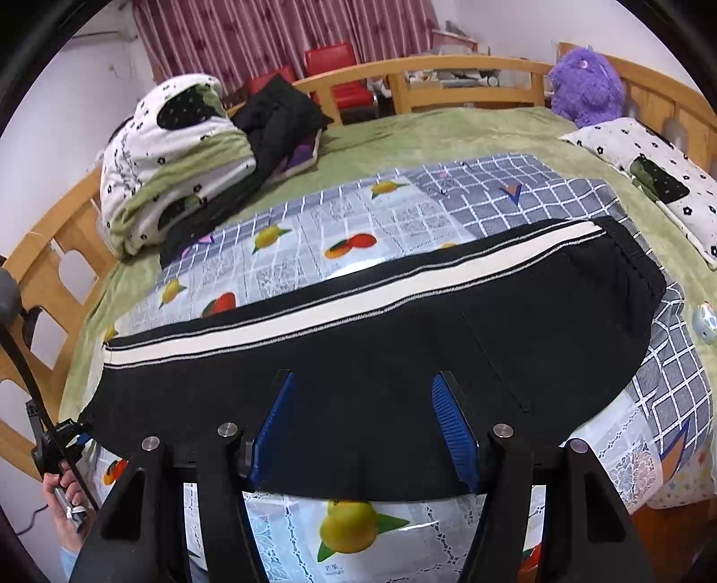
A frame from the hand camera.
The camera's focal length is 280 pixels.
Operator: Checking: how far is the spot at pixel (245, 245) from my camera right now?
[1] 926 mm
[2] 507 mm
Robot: [2]
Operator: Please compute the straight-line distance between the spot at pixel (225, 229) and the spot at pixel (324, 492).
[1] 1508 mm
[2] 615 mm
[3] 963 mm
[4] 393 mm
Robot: [2]
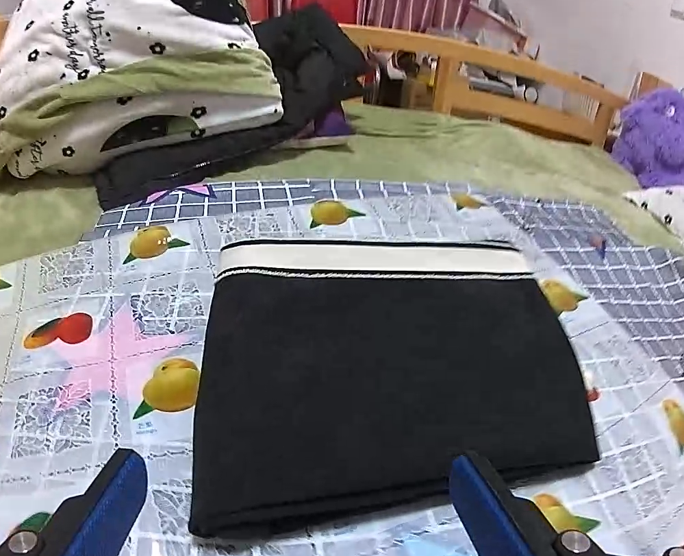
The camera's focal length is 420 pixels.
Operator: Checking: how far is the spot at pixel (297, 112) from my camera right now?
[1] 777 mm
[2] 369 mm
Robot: [1]
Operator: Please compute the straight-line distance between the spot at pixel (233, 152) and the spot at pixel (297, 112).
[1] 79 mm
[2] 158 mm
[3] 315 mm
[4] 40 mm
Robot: [2]
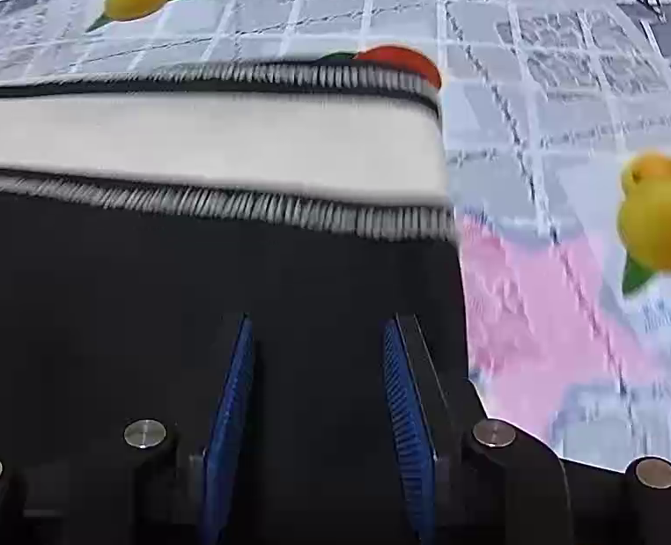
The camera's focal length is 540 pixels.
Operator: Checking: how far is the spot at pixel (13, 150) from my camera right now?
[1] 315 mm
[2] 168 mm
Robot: [2]
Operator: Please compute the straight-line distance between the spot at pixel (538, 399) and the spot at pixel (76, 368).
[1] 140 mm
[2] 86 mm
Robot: [1]
